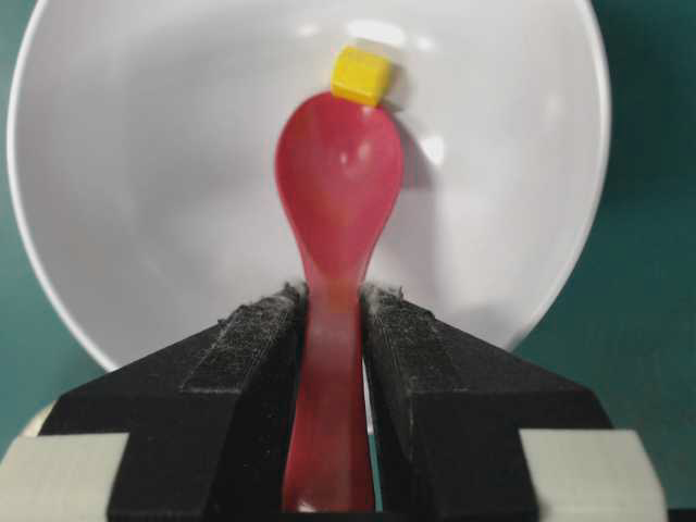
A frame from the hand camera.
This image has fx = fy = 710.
distance camera the spot at <193, 116>
=> 23.1 cm
Find out if the block @ <361, 74> is farther than 10 cm from the camera
(Y/N)
=> Y
Say the depth of the spot at <184, 225>.
=> 22.9 cm
Tell me how far it is between the block @ <361, 74> and the spot at <632, 76>.
=> 8.9 cm
Roughly how far is the spot at <184, 225> from the spot at <309, 51> in the actual scene?
=> 7.0 cm
From the spot at <486, 22>, how far is the spot at <193, 116>?
=> 9.7 cm
Give me the direct distance from the spot at <506, 113> to the spot at <411, 91>.
=> 3.6 cm
distance from camera to the spot at <411, 91>?
=> 22.4 cm
